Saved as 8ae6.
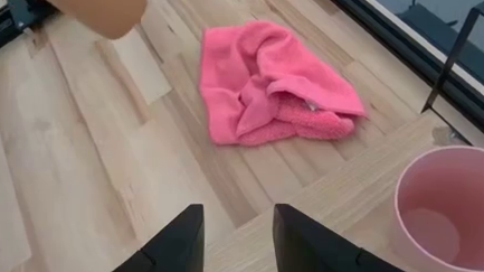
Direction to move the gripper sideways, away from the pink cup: left.
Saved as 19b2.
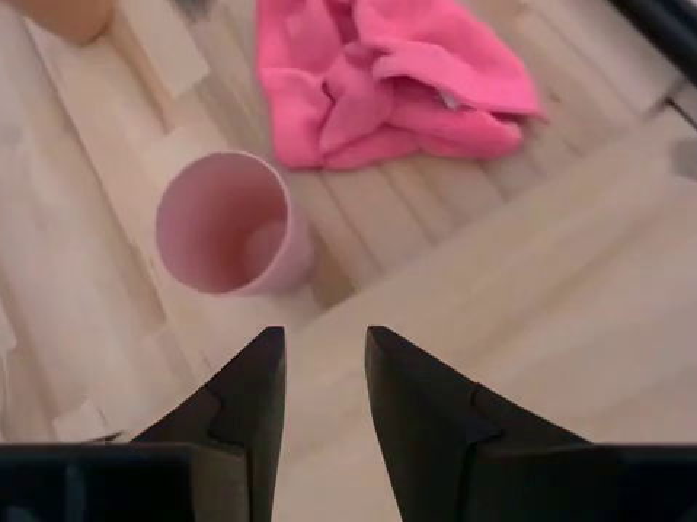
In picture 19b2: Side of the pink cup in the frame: left.
